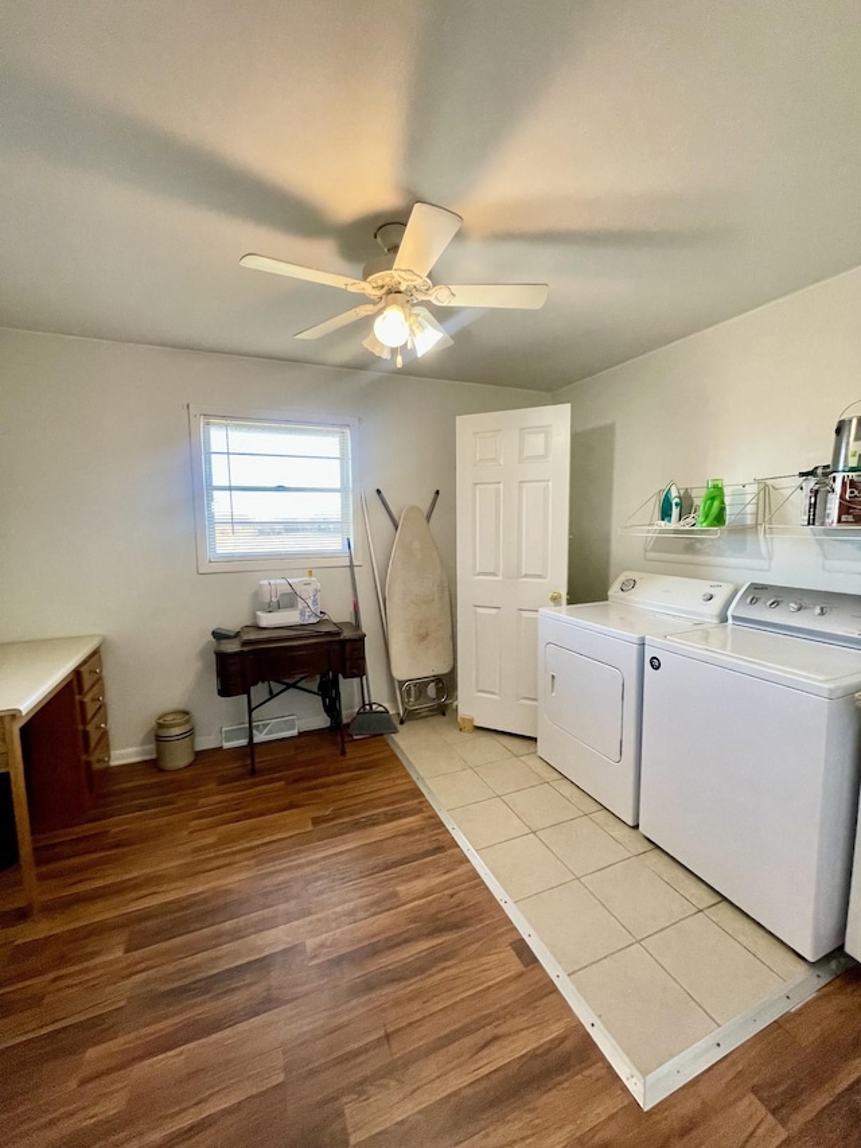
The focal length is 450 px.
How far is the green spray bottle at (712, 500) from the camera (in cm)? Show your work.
Opposite edges: (711, 479), (710, 528)
Physical size ≈ 24.0 cm
Size in pixels = sqrt((711 - 710)^2 + (528 - 479)^2) = 49 px
Depth = focal length * physical size / size in pixels = 450 * 24.0 / 49 = 220.4 cm
